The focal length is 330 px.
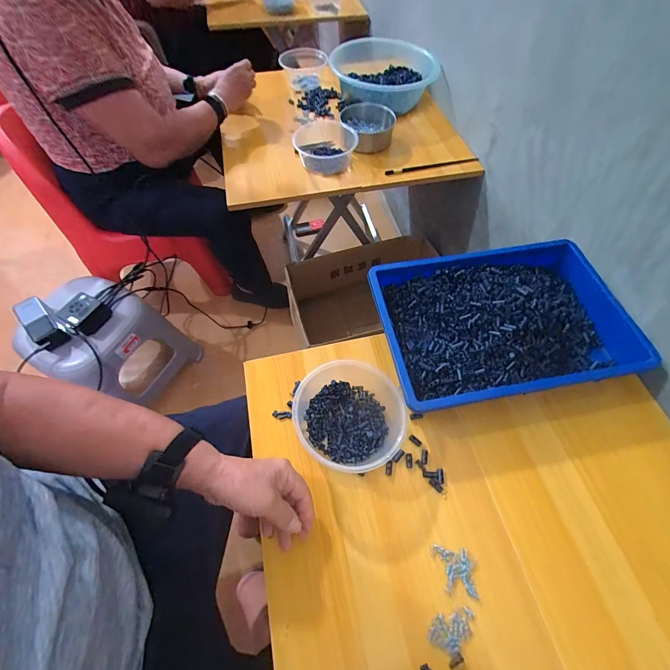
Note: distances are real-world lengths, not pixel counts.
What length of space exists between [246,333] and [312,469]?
79.4 cm

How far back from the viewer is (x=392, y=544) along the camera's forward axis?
0.401m

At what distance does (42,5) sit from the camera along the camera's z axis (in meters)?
0.552

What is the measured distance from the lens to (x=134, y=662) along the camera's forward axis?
30.2 centimetres

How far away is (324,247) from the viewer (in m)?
1.192

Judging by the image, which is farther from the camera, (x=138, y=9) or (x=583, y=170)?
(x=138, y=9)

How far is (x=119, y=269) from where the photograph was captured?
104.4cm

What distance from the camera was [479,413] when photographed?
47.4 cm

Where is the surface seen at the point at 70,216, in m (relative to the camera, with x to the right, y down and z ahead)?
(-0.747, -0.335, 0.924)

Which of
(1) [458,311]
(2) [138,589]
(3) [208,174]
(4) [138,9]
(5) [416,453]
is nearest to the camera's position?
(2) [138,589]

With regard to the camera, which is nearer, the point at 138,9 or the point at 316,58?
the point at 316,58

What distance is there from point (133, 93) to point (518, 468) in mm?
962

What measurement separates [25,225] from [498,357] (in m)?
1.929

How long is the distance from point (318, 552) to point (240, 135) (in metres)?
1.020

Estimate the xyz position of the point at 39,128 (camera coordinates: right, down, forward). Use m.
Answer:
(-0.684, -0.477, 0.757)

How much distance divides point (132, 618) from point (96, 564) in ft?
0.249

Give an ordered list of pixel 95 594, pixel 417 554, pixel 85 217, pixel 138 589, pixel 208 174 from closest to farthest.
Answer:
1. pixel 95 594
2. pixel 138 589
3. pixel 417 554
4. pixel 85 217
5. pixel 208 174

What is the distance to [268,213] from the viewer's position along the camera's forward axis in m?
1.414

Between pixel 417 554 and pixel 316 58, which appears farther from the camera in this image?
pixel 316 58

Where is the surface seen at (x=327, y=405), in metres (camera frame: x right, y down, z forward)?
(-0.011, 0.100, 0.467)

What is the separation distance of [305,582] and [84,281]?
92.8 cm

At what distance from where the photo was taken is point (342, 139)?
32.54 inches

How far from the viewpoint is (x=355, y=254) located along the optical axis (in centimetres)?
110.0
